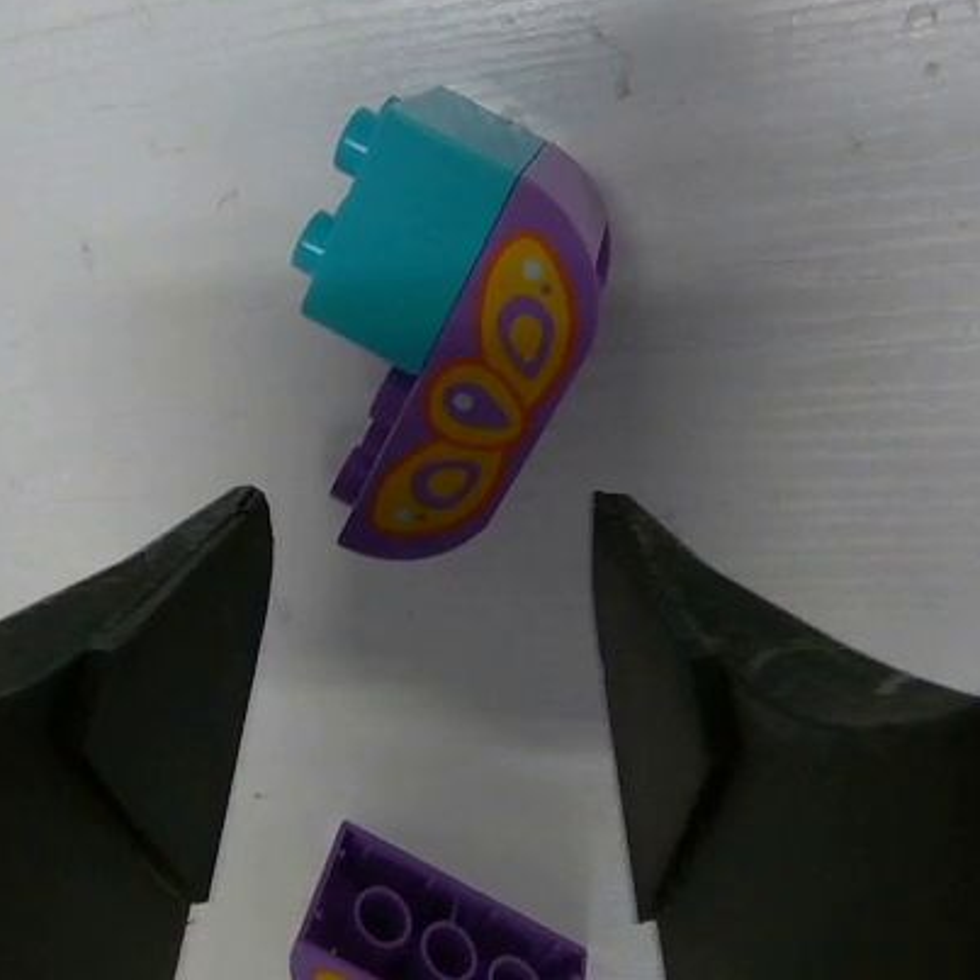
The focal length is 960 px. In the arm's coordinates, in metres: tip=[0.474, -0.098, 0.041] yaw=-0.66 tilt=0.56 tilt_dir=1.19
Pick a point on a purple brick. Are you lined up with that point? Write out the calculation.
Purple brick: pixel (392, 917)
Going straight down, the gripper lands at: (429, 513)
Error right in the picture ≈ -0.012 m
Error up in the picture ≈ -0.107 m
Picture right, in the arm's axes = (cos(yaw), sin(yaw)) = (cos(-0.66), sin(-0.66)) = (0.790, -0.613)
Picture up, in the arm's axes = (-sin(yaw), cos(yaw)) = (0.613, 0.790)
Move = error right × picture right + error up × picture up = -0.012 × (0.790, -0.613) + (-0.107) × (0.613, 0.790) = (-0.075, -0.077) m
Target = tip + move = (0.474, -0.098) + (-0.075, -0.077) = (0.399, -0.175) m
Length of the move = √((-0.075)² + (-0.077)²) = 0.107 m
Lined up (within 0.02 m)? 0.107 ≥ 0.02, so no
